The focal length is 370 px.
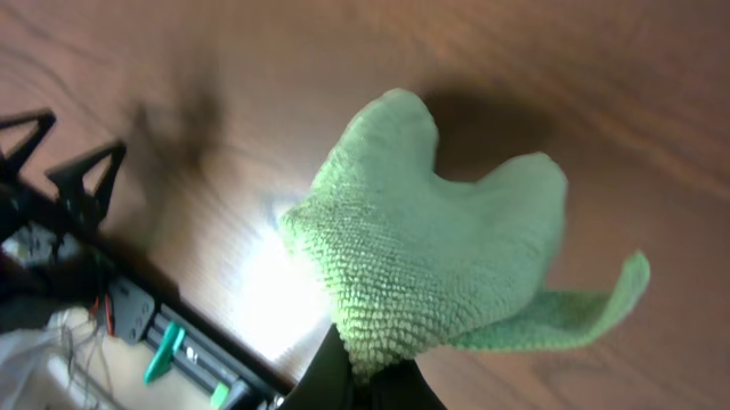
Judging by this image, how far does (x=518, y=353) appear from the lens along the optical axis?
1.186 ft

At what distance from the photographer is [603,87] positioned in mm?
340

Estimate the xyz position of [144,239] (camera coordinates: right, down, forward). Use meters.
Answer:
(-0.274, 0.046, 0.464)

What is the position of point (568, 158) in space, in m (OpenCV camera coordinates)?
(0.195, -0.042, 0.347)

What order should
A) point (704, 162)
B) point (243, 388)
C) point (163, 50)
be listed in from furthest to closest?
point (163, 50) → point (243, 388) → point (704, 162)

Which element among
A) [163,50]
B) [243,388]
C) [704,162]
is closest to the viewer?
[704,162]

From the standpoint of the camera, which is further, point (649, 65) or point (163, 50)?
point (163, 50)

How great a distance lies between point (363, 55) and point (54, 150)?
1.442 ft

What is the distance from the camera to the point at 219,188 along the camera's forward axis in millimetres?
437

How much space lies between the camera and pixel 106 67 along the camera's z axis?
473 mm

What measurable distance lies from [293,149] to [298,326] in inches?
7.82

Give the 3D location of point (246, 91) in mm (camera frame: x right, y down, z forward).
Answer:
(-132, -129, 426)

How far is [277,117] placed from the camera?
0.418m

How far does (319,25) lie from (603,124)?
0.996ft

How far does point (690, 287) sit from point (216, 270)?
480 millimetres

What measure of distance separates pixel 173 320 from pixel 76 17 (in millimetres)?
416

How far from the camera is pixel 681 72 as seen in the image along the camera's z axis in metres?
0.326

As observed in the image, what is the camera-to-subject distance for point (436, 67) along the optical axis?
375 mm

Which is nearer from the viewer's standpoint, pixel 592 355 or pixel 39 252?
pixel 592 355

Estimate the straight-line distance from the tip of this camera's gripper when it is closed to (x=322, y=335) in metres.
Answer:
0.337

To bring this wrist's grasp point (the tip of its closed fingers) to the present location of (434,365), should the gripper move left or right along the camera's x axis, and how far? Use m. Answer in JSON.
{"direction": "right", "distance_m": 0.075}

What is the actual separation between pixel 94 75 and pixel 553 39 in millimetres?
548

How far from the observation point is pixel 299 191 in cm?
41.2

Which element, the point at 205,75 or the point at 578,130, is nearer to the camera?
the point at 578,130

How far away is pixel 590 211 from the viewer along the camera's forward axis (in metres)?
0.344

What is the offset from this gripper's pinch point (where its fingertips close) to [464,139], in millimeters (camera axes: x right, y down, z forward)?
(103, -99, 275)

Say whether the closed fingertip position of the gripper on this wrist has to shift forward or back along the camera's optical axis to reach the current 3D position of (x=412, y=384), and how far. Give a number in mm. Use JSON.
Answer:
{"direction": "back", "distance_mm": 35}
